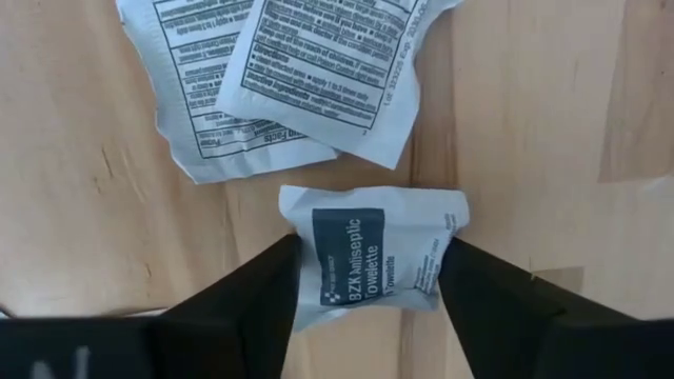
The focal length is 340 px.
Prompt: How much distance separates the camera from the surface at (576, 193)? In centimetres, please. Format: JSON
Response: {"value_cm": 10.4}

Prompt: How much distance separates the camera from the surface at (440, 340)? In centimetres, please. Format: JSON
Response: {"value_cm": 12.5}

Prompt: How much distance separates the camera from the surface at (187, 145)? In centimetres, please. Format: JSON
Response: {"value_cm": 9.5}

